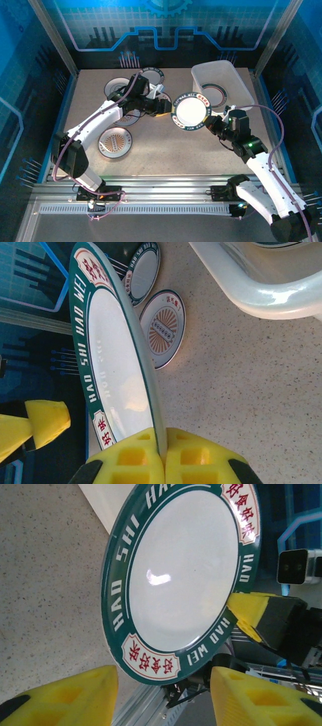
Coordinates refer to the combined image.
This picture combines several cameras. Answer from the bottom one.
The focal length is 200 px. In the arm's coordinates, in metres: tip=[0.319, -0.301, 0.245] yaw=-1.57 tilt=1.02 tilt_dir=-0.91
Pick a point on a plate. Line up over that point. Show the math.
Plate: pixel (181, 579)
Going straight down, the gripper lands at: (14, 641)
Error right in the image ≈ 0.059 m
Error up in the image ≈ 0.060 m
Image right, in the arm's axes = (cos(yaw), sin(yaw)) = (cos(-1.57), sin(-1.57)) = (0.001, -1.000)
Image up, in the arm's axes = (-sin(yaw), cos(yaw)) = (1.000, 0.001)
Move = error right × image right + error up × image up = 0.059 × (0.001, -1.000) + 0.060 × (1.000, 0.001) = (0.060, -0.059) m
Goal = tip + move = (0.319, -0.301) + (0.060, -0.059) = (0.379, -0.360) m
Length of the move = √(0.060² + (-0.059)²) = 0.084 m
Lined up before the move (within 0.02 m)? 0.084 ≥ 0.02, so no
